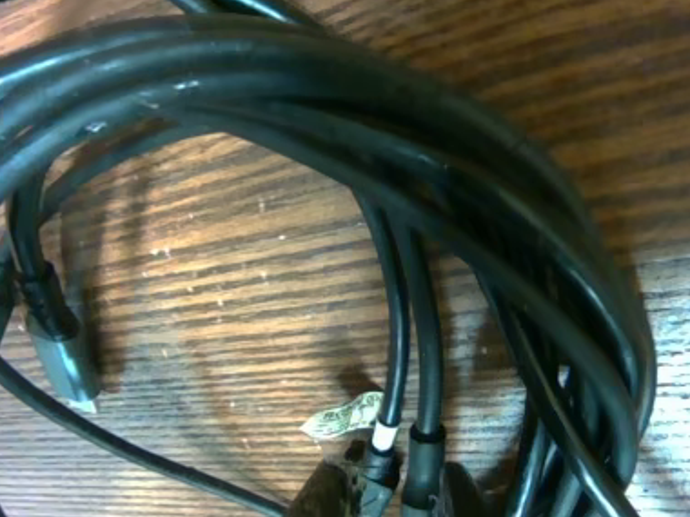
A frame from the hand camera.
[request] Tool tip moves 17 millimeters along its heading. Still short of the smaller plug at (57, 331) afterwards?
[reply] yes
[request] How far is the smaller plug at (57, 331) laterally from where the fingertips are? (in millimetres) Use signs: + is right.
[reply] -73
